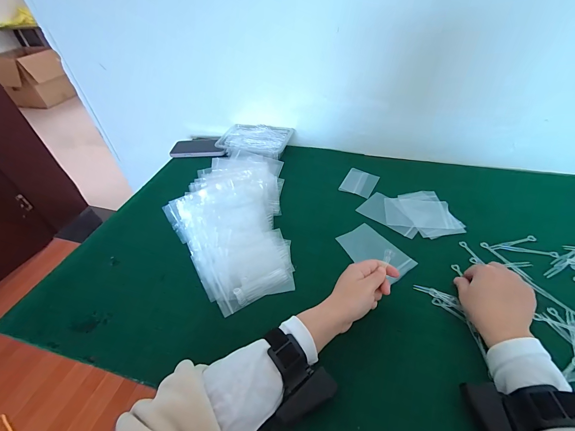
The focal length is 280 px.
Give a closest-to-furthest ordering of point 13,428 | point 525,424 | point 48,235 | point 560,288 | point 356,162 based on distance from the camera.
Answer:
point 525,424
point 560,288
point 356,162
point 13,428
point 48,235

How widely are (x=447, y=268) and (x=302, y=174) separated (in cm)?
34.7

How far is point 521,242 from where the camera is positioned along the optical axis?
18.93 inches

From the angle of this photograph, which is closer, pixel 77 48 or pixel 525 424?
pixel 525 424

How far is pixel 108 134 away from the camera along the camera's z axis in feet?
2.96

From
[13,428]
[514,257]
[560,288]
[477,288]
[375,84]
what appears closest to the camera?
[477,288]

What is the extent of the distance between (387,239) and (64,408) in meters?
1.29

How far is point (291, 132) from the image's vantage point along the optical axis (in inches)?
27.88

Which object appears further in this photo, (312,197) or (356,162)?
(356,162)

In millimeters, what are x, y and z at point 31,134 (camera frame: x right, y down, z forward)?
(-1305, -410, 1413)

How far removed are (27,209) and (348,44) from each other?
166.9 cm

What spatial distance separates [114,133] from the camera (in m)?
0.90

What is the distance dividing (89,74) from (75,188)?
1285 mm

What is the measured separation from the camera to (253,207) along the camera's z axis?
19.89 inches

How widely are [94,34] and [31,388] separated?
1.27 m

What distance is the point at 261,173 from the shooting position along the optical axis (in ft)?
1.89

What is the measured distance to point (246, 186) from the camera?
1.744ft

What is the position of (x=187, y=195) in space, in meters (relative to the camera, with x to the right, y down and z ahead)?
(-0.187, -0.037, 0.520)

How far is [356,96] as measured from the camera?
0.84 meters

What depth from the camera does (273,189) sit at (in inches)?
21.84

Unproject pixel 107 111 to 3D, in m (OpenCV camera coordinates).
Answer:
(-0.561, -0.324, 0.864)

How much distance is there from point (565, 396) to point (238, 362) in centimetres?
33.2

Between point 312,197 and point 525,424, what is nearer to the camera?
point 525,424
